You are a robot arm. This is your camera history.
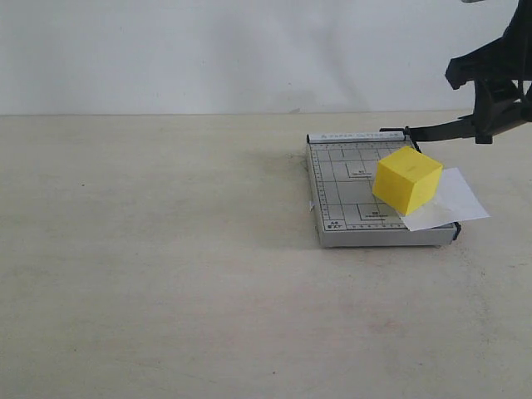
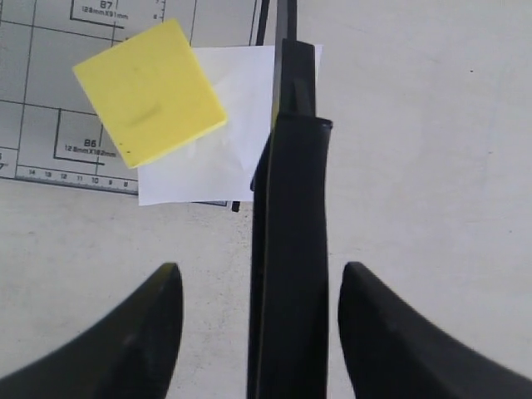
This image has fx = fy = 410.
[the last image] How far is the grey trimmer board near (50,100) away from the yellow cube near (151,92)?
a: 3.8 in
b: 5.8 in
a
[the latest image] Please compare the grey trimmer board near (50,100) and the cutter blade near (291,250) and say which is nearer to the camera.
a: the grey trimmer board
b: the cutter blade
b
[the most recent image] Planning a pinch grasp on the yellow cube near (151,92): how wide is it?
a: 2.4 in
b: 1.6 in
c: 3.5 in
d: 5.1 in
a
